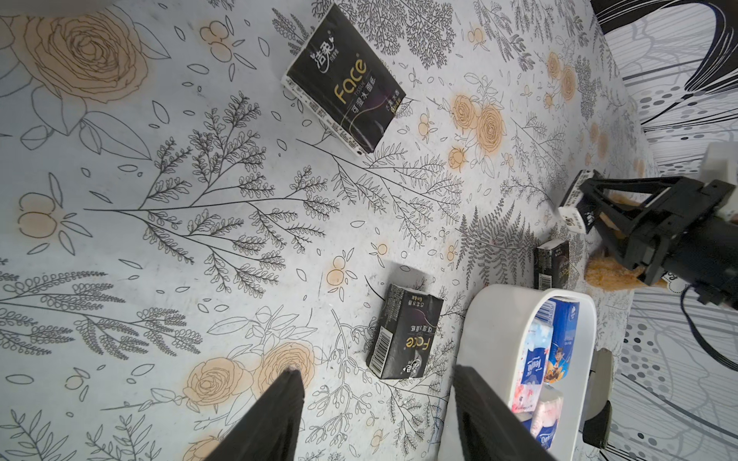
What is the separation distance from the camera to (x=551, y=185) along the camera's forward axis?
0.336 m

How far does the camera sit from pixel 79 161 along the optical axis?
11.2cm

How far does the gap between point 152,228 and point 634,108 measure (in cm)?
71.0

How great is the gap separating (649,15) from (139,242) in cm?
60.1

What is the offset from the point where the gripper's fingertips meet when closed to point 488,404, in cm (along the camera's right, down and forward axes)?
(3.2, -0.5, -2.3)

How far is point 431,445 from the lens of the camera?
0.849 feet

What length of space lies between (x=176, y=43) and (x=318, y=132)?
7.8 cm

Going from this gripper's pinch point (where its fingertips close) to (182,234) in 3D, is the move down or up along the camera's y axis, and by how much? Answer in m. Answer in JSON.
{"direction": "up", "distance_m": 0.049}

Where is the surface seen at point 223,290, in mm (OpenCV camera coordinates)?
(-85, 31, 147)

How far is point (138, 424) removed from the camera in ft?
0.434

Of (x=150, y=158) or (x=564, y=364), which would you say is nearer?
(x=150, y=158)

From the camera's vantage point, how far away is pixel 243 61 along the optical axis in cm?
14.1

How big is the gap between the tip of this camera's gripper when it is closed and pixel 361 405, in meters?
0.138

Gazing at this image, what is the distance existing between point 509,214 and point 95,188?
1.077ft

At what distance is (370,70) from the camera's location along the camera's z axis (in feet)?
0.508

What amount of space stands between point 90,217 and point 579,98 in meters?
0.499

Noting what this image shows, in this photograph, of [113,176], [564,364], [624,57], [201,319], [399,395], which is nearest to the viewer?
[113,176]

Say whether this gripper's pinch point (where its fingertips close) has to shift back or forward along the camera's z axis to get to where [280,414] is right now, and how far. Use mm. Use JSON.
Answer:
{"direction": "back", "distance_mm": 20}

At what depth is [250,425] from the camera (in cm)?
6.6

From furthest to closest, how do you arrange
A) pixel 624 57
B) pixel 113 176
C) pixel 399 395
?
pixel 624 57 → pixel 399 395 → pixel 113 176

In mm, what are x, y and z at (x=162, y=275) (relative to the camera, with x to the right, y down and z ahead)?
(-107, 21, 132)

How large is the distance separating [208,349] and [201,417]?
37 mm

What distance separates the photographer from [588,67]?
1.177ft

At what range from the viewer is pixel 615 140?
442mm

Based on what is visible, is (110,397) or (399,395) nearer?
(110,397)

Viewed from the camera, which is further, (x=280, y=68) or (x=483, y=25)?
(x=483, y=25)

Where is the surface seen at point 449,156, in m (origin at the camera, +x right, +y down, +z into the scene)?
(0.068, -0.063, 0.232)
